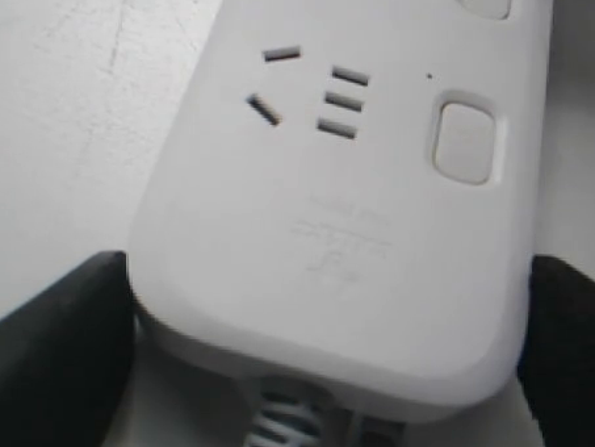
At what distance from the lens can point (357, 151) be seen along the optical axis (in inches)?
4.51

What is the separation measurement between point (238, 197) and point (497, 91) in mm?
55

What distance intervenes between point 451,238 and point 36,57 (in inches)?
3.91

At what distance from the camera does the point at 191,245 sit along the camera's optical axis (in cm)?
10.7

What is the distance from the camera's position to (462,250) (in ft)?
0.364

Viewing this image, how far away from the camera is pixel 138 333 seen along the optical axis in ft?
0.328

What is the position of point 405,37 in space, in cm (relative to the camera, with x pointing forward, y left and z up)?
(12.5, -2.1, 3.7)

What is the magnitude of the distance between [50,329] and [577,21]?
145mm

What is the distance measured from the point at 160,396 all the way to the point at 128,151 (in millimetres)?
51

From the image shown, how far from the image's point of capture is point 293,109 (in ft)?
0.382

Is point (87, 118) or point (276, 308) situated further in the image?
point (87, 118)

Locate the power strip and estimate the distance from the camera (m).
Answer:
[352, 175], 0.113 m

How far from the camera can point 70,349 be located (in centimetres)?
8.5

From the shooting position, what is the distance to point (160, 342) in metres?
0.108

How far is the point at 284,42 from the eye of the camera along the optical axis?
12.2 centimetres

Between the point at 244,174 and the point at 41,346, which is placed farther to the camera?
the point at 244,174

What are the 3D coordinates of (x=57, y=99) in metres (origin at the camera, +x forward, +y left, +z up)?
(0.142, 0.052, 0.027)
